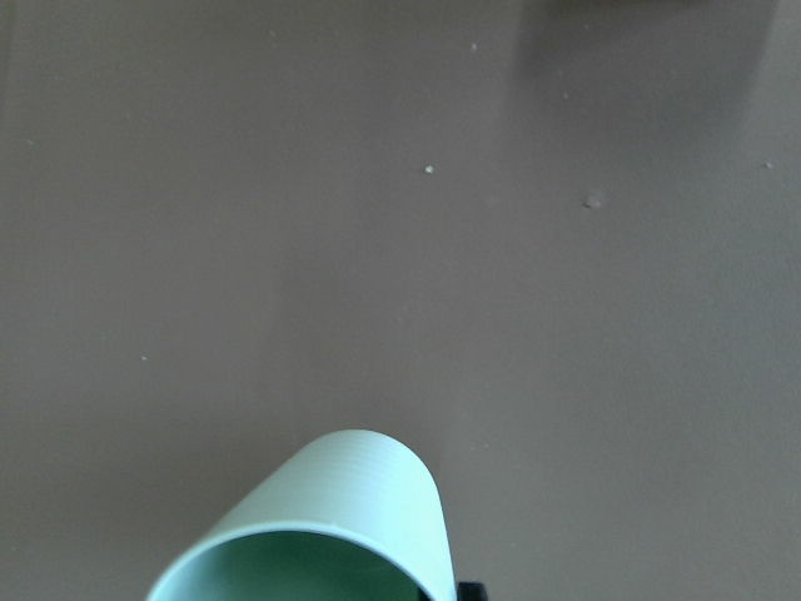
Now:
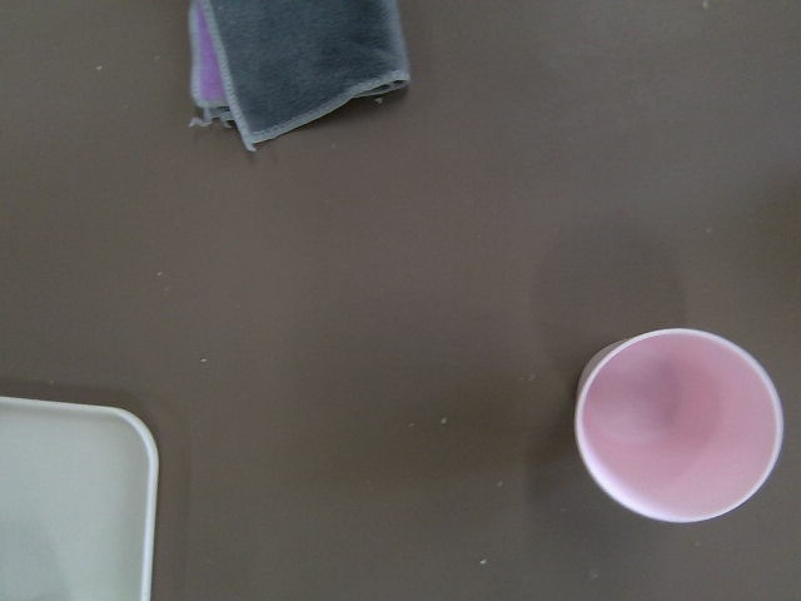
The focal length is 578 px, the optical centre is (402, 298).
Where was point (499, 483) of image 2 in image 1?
[464, 50]
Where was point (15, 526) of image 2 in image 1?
out of view
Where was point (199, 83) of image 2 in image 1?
out of view
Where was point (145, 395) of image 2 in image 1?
out of view
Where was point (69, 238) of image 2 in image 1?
out of view
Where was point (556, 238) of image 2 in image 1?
out of view
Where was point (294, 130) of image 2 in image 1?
out of view
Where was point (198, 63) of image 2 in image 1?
out of view
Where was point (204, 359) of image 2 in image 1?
out of view
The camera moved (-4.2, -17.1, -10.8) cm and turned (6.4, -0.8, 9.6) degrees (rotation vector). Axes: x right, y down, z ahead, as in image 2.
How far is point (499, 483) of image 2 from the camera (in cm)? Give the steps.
Same point in image 1: (464, 50)
Lens distortion: small
Corrected for the turn = (464, 50) rotated by (-6.4, 0.8, -9.6) degrees = (434, 116)
Disparity in y = 116 - 483 = -367 px
Pixels from centre = 116 - 298 = -182 px
Depth = (focal length * move down - pixels from centre * move ahead) / disparity = (578 * (-17.1) - (-182) * (-10.8)) / (-367) = (-9883.8 - 1965.6) / (-367) = -11849.4 / (-367) = 32.3 cm
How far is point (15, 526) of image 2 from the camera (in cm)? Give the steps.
Same point in image 1: out of view, so can't triangulate
Estimated depth ~ 37.7 cm
